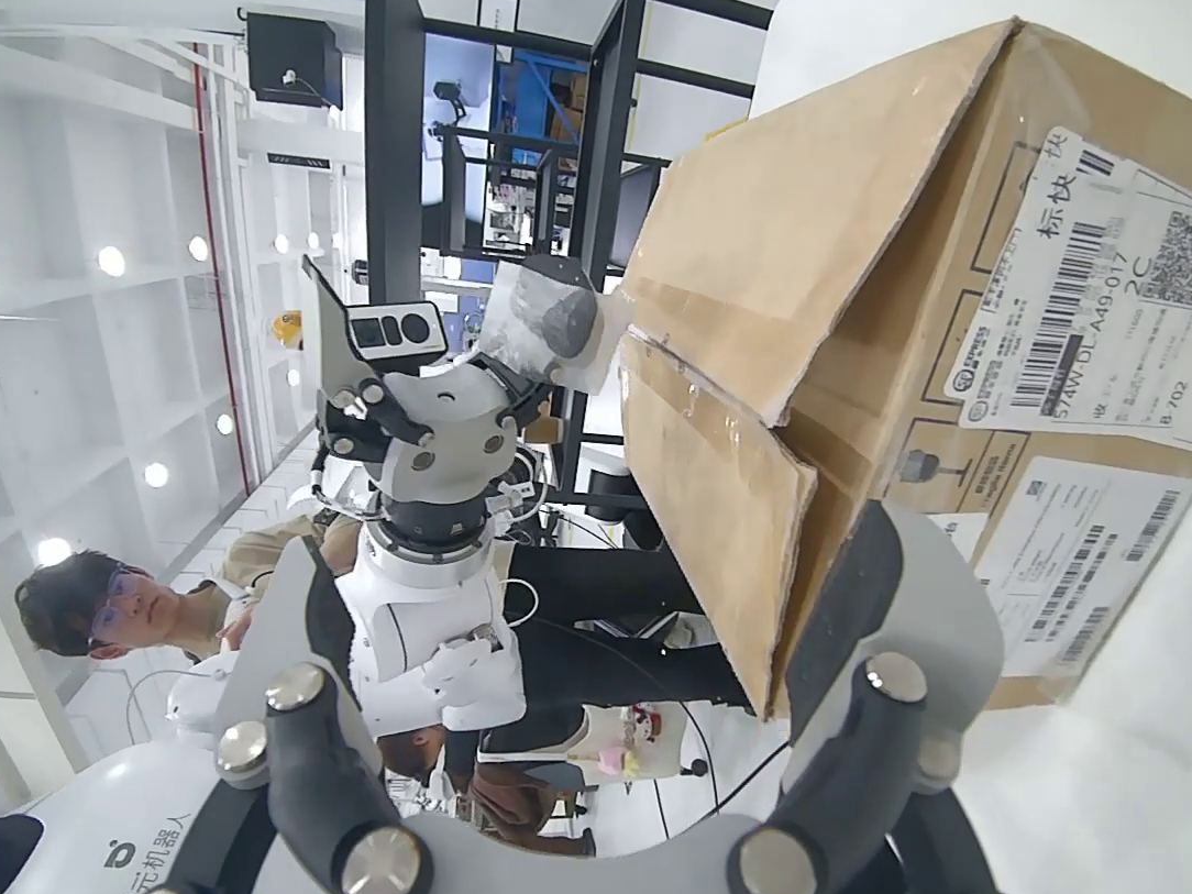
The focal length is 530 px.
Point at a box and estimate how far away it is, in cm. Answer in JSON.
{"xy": [994, 284], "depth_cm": 15.1}
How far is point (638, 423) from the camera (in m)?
0.412
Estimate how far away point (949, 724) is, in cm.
7.4
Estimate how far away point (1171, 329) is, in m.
0.167
